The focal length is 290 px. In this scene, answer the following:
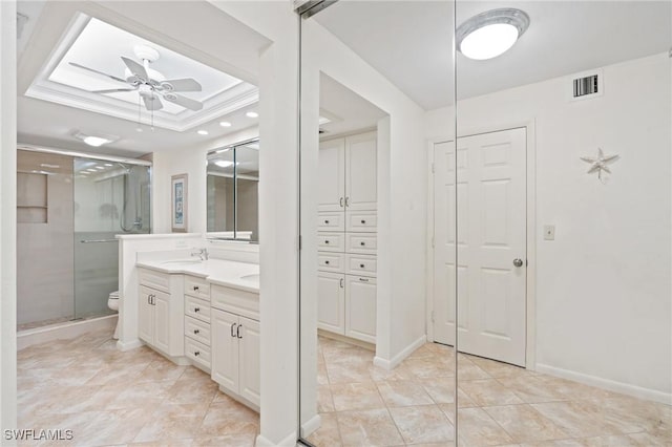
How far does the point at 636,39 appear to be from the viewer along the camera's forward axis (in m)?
1.32

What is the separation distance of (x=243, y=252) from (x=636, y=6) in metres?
3.15

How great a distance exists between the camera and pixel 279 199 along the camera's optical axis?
4.96 feet

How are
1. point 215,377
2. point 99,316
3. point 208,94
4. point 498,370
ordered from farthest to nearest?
point 99,316, point 208,94, point 215,377, point 498,370

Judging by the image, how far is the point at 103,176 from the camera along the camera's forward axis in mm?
3818

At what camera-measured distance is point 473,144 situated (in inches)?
62.8

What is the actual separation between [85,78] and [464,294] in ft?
10.9

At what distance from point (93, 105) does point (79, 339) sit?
240cm

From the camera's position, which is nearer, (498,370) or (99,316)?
(498,370)

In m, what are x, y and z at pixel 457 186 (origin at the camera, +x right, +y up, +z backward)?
(0.66, 0.20, -1.60)

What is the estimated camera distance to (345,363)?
1771 millimetres

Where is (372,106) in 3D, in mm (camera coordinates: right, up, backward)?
(218, 706, -1766)

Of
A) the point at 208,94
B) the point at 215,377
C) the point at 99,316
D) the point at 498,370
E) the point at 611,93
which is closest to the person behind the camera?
the point at 611,93

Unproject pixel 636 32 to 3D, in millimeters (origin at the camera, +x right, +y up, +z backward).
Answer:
(1349, 859, -1312)

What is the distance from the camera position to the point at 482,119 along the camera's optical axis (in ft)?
5.14

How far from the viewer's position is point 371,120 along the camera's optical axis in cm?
174

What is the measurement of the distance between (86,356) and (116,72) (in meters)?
2.52

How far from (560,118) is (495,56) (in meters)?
0.45

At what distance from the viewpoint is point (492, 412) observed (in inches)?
58.9

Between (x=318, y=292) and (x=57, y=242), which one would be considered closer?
(x=318, y=292)

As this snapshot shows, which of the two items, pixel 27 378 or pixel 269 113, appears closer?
pixel 269 113

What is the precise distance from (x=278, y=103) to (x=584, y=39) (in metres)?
1.49

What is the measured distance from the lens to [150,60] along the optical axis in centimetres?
217
